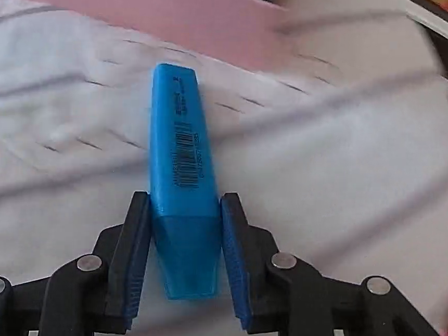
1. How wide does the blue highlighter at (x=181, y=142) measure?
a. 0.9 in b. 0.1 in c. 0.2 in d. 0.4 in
a
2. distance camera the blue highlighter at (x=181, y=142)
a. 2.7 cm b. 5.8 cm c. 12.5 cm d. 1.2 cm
c
